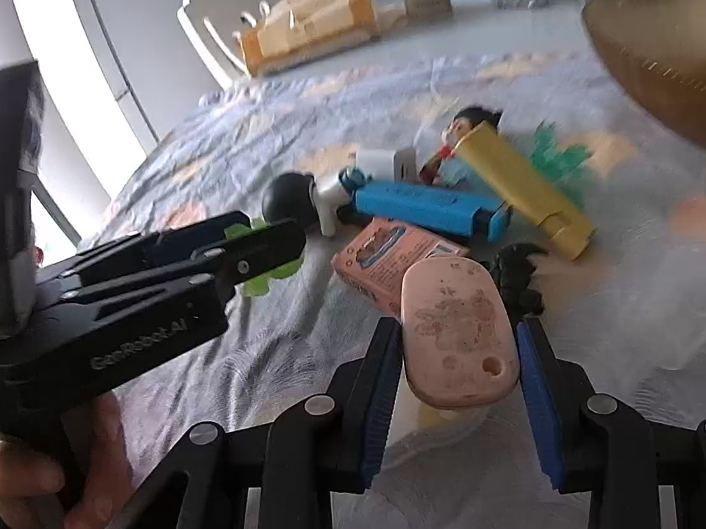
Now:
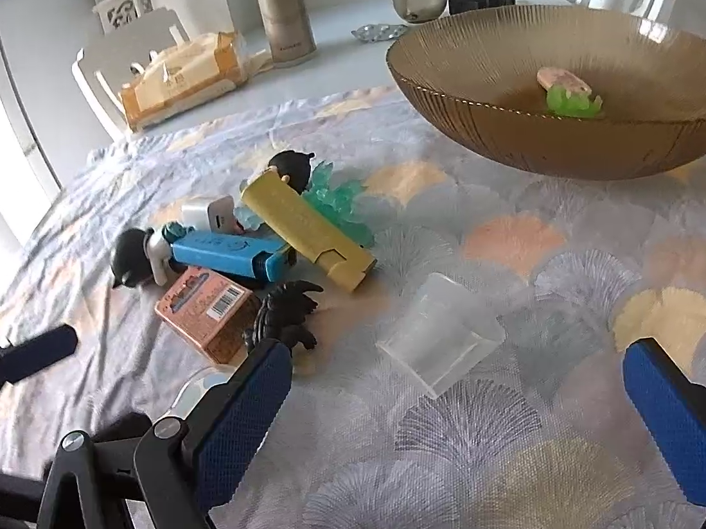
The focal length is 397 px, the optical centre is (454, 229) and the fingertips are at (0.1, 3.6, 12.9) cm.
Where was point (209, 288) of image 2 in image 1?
[409, 243]
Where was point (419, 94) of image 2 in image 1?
[624, 64]
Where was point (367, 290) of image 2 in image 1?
[587, 258]
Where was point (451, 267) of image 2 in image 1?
[663, 241]
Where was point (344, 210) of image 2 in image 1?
[575, 174]
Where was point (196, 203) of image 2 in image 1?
[378, 150]
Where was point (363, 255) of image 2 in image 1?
[585, 221]
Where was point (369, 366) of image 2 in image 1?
[600, 335]
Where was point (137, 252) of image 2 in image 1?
[298, 198]
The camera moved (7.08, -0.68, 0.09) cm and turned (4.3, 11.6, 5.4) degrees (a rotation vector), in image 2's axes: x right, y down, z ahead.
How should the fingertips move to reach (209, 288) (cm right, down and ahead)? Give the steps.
In image 1: (409, 243)
Lens distortion: too large to triangulate
Estimated depth ≈ 17.7 cm
Right of the camera ≈ -12.8 cm
Down from the camera ≈ 3.1 cm
From the fingertips = (right, down, depth) - fingertips = (-12.8, 3.1, 17.7) - (0.1, 3.6, 12.9) = (-12.9, -0.5, 4.8) cm
Is that point where the fingertips would close? no
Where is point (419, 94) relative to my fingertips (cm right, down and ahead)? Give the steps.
In image 1: (624, 64)
Lens distortion: too large to triangulate
Estimated depth ≈ 20.2 cm
Right of the camera ≈ -1.8 cm
Down from the camera ≈ -7.2 cm
From the fingertips = (right, down, depth) - fingertips = (-1.8, -7.2, 20.2) - (0.1, 3.6, 12.9) = (-1.9, -10.8, 7.3) cm
Is that point where the fingertips would close? no
